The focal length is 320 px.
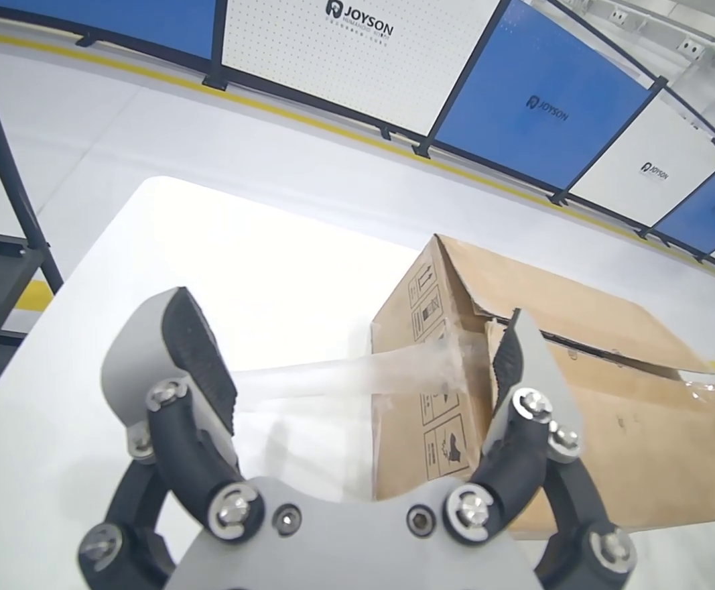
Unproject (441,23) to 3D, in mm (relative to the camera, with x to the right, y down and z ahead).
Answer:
(493, -1609, 1827)

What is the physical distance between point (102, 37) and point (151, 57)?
27.3 cm

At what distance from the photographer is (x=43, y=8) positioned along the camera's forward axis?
1.607m

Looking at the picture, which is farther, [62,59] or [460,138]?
[460,138]

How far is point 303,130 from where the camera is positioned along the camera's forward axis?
2067mm

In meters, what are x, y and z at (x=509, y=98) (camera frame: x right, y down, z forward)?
(1.067, -1.384, 2.207)

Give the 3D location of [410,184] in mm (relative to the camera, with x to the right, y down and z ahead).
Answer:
(348, -724, 2103)

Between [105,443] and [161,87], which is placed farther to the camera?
[161,87]

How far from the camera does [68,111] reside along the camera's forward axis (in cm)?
140.2

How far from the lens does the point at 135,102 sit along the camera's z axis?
162.6cm

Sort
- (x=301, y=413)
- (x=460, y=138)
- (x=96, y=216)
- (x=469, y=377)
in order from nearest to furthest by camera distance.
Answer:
(x=469, y=377) < (x=301, y=413) < (x=96, y=216) < (x=460, y=138)

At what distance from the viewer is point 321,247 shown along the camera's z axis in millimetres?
493

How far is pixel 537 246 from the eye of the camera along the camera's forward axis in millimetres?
2225

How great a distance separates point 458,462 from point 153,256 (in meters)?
0.389

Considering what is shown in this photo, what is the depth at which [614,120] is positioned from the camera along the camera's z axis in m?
2.382

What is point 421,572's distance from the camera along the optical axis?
51 millimetres

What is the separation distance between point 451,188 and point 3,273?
90.74 inches

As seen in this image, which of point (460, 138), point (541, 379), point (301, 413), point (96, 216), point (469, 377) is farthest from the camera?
point (460, 138)

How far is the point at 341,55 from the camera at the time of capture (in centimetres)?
192.9

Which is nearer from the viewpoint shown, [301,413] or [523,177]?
[301,413]

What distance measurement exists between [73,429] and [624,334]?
50.1 cm

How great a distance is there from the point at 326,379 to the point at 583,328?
0.230 m

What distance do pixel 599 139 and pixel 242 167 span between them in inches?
108.48
